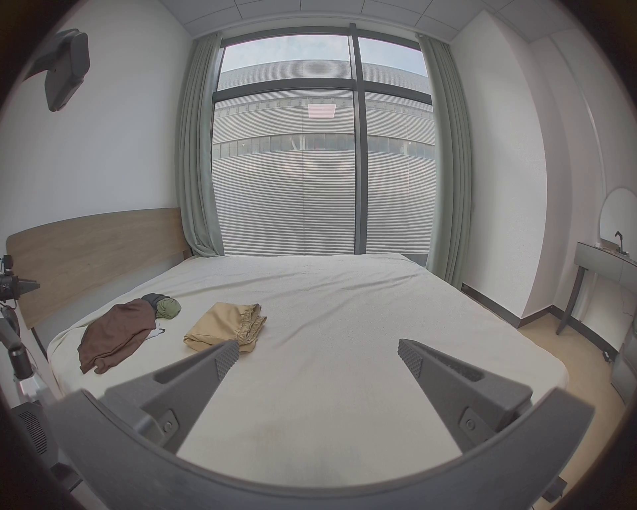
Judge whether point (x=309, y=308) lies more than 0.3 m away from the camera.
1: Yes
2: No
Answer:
1
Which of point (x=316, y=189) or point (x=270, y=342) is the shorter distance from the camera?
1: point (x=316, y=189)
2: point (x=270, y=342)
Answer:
2
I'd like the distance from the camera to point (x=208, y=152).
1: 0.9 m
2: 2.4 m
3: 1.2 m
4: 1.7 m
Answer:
3
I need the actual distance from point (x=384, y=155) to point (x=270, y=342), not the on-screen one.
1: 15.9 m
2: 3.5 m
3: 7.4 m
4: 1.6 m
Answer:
4
